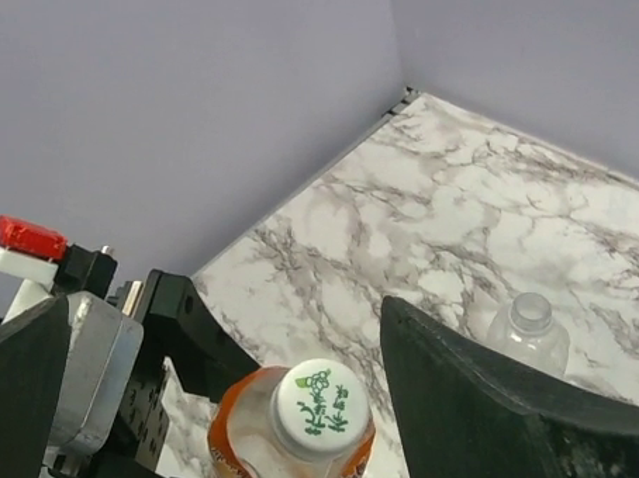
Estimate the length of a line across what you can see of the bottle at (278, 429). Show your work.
Physical size ≈ 6.0 cm
Opposite edges: (221, 401), (362, 471)
Size in pixels = sqrt((362 - 221)^2 + (471 - 401)^2) = 157 px
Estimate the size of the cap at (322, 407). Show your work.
Physical size ≈ 3.0 cm
Opposite edges: (274, 424), (366, 393)
Size in pixels = sqrt((366 - 274)^2 + (424 - 393)^2) = 97 px
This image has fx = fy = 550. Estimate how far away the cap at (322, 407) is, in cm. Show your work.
Depth = focal length * physical size / size in pixels = 550 * 3.0 / 97 = 17.0 cm
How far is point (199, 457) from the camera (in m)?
0.649
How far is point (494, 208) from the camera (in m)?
0.716
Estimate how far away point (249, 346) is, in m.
0.716
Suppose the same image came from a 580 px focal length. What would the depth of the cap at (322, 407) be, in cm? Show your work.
Depth = focal length * physical size / size in pixels = 580 * 3.0 / 97 = 17.9 cm
